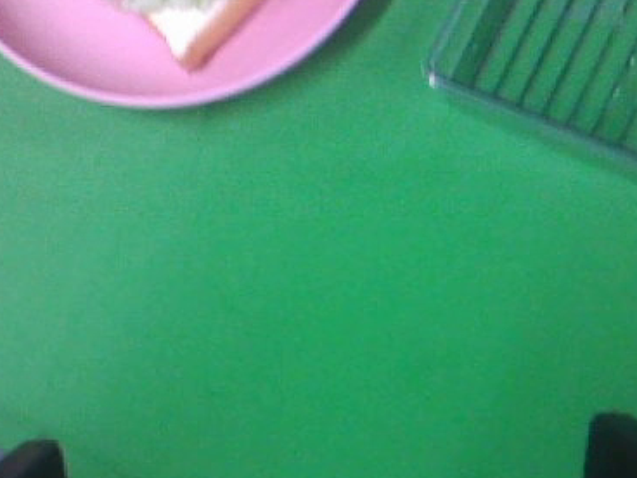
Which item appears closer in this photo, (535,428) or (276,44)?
(535,428)

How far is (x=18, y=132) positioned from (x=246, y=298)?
0.133 metres

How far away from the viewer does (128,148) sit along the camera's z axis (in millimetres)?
390

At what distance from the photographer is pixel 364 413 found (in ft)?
1.183

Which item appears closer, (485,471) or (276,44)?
(485,471)

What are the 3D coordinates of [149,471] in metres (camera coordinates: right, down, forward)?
(-0.073, 0.100, 0.370)

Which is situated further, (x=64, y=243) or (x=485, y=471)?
(x=64, y=243)

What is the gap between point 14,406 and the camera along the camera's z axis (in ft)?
1.254

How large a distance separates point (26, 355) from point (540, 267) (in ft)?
0.745

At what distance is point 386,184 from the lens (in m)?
0.372

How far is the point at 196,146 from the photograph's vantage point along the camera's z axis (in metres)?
0.386

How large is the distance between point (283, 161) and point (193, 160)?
4.1cm

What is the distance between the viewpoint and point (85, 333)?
1.253ft

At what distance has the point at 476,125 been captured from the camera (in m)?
0.370

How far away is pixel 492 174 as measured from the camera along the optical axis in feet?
1.202

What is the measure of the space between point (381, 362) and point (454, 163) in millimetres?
90

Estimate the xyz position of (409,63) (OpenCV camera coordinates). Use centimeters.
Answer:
(3.9, -7.6, 37.8)

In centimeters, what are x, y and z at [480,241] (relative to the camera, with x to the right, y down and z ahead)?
(6.8, 0.1, 36.3)

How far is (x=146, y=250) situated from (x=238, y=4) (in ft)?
0.373

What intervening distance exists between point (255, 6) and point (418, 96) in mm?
82

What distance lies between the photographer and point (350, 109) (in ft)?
1.241
